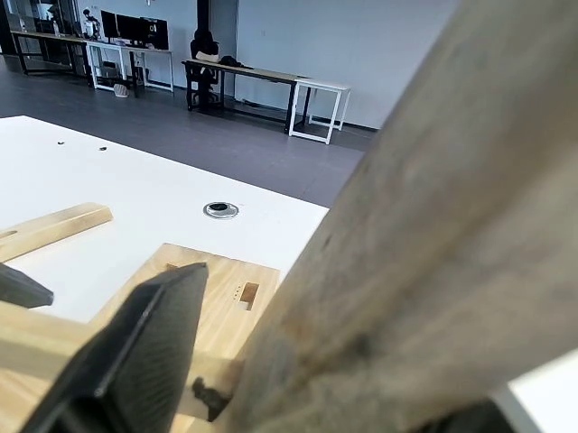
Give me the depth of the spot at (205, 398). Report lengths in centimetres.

I'd estimate 8.9 cm.

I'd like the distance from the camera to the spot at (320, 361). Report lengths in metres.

Roughly 0.061 m from the viewpoint.

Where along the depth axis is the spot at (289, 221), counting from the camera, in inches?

15.6 in, roughly.

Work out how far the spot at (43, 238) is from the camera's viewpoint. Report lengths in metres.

Roughly 0.297 m from the viewpoint.

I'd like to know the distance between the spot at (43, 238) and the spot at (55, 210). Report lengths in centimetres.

My estimate is 6.7 cm.

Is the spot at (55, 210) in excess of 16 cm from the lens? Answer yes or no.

Yes.

